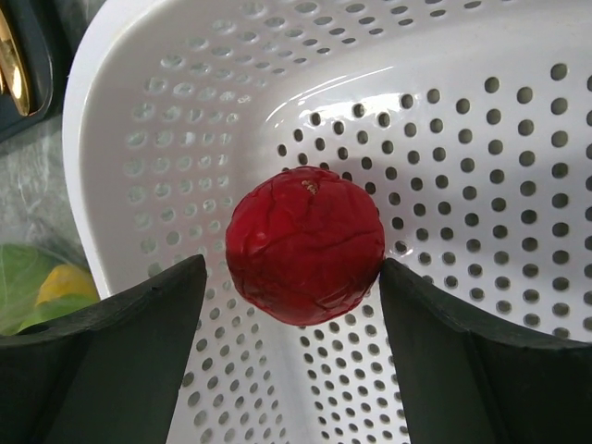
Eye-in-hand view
Depth-wise, along the approach, the white perforated basket @ 158,111 lies in front of the fingers by 38 mm.
Aligning the TCP with the white perforated basket @ 158,111 requires a shift to the left.
